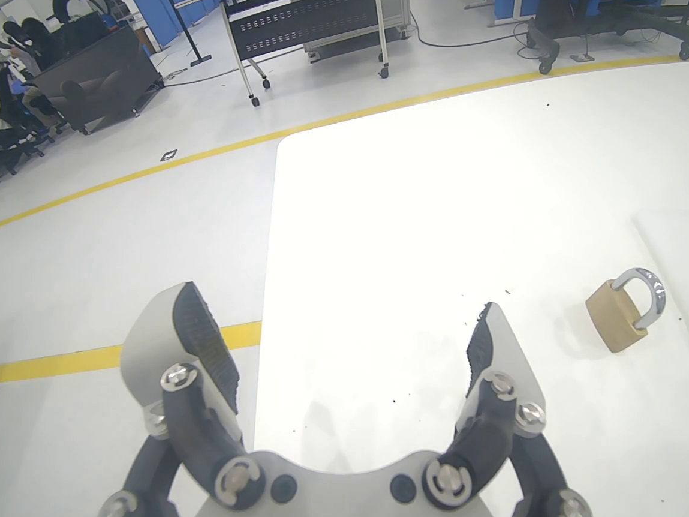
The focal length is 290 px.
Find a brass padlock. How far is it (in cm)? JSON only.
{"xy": [617, 321], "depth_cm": 19.5}
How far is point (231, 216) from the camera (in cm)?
144.2
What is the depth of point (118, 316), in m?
1.221
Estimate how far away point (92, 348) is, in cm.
115.1
